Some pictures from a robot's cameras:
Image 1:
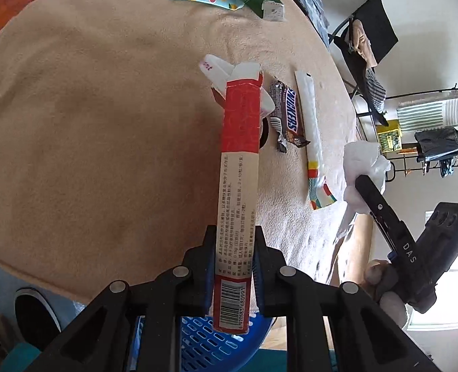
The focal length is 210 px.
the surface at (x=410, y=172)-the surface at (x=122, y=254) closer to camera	surface at (x=122, y=254)
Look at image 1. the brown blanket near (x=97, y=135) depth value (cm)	9.8
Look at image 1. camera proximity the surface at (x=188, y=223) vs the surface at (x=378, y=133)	surface at (x=188, y=223)
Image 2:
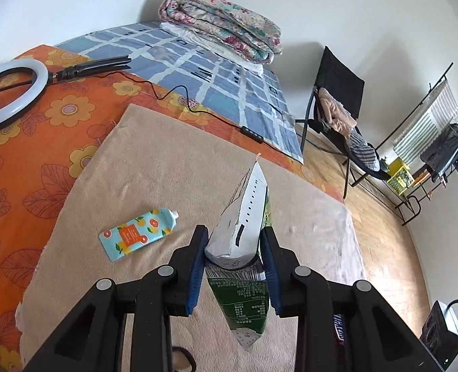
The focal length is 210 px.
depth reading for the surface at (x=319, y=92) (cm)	124.8
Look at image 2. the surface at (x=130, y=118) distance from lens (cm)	33.7
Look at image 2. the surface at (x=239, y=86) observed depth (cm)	81.5
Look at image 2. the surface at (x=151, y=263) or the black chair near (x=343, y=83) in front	surface at (x=151, y=263)
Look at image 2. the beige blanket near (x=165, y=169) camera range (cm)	31.6
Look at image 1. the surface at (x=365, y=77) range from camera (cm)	78.6
